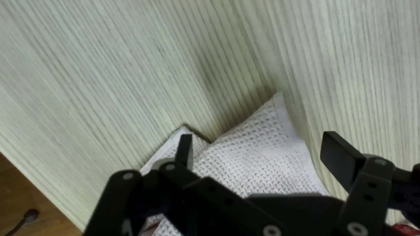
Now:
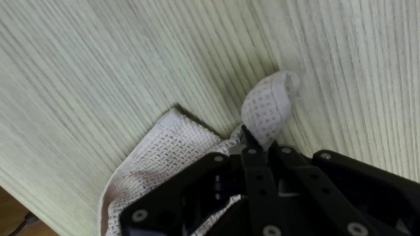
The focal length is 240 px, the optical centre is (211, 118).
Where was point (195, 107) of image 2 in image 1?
[205, 127]
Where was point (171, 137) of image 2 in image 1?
hidden
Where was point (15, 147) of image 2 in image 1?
[53, 154]
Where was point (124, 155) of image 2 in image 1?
[143, 162]
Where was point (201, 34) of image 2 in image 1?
[213, 72]
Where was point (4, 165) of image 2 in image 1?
[41, 168]
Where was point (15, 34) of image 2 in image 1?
[66, 66]
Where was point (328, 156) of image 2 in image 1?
on the gripper
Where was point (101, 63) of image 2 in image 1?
[132, 90]
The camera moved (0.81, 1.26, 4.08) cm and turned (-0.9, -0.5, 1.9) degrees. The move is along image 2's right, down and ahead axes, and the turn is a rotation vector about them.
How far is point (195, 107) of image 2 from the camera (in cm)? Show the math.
Same point in image 1: (205, 127)
Lens distortion: small
With the camera's turn undone = (205, 127) rotated by (0.9, 0.5, -1.9) degrees = (207, 123)
Disparity in y = 123 − 107 = 16 px
Pixels from centre = 123 − 118 = 5 px
Depth = (focal length × move down − pixels from centre × move ahead) / disparity = (240 × 1.26 − 5 × 4.08) / 16 = (302.4 − 20.4) / 16 = 282 / 16 = 17.6 cm
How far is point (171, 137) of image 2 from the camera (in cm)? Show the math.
Same point in image 1: hidden, so can't triangulate
Depth by eye ≈ 18.1 cm
